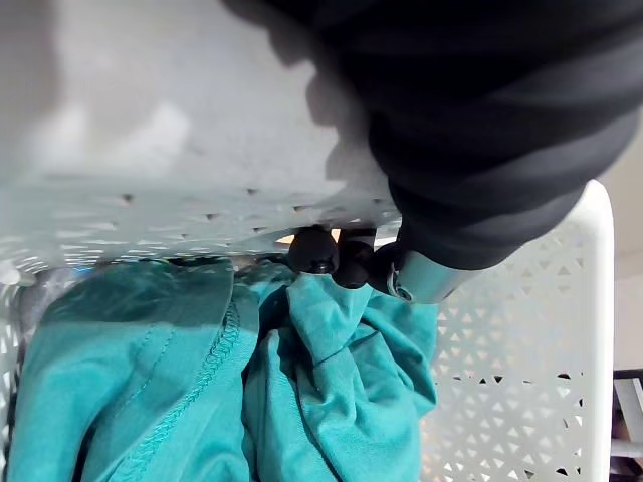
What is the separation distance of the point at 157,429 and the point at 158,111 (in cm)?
10.3

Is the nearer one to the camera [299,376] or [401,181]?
[401,181]

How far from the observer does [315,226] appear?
10.5 centimetres

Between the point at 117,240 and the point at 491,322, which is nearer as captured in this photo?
the point at 117,240

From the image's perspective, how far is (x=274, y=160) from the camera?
6.3cm

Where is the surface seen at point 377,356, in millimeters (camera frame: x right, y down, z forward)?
(27, 59, 170)

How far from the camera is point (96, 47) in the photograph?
39mm

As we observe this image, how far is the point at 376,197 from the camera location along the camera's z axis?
0.087 metres

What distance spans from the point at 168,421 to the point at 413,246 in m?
0.100

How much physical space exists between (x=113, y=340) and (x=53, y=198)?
0.070 metres

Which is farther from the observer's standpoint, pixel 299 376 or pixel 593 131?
pixel 299 376

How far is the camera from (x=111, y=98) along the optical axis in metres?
0.044

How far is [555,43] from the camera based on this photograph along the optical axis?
0.036 metres

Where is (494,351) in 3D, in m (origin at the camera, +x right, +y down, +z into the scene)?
(0.110, 0.067, 0.203)

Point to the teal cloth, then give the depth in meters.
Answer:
[201,383], 0.112 meters

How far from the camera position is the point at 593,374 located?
168mm

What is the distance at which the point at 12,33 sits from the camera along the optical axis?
3.5cm
